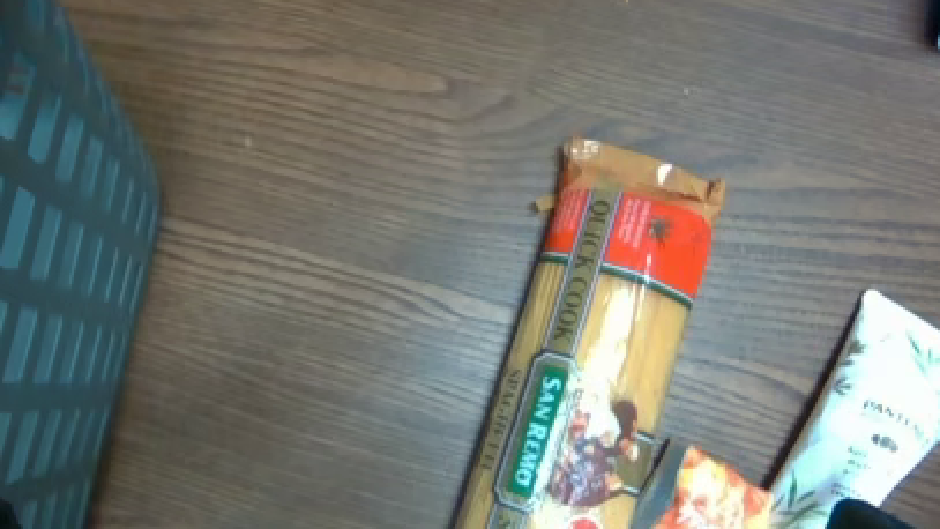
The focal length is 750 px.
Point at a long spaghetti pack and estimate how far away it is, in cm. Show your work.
Location: (562, 463)
Endpoints: (491, 412), (652, 461)
Apparent size = sqrt((652 - 491)^2 + (461 - 412)^2) = 168 px
Physical size ≈ 8.5 cm
Depth = focal length * physical size / apparent size = 750 * 8.5 / 168 = 37.9 cm
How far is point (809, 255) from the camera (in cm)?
42.6
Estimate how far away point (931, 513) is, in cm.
40.3
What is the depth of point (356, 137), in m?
0.436
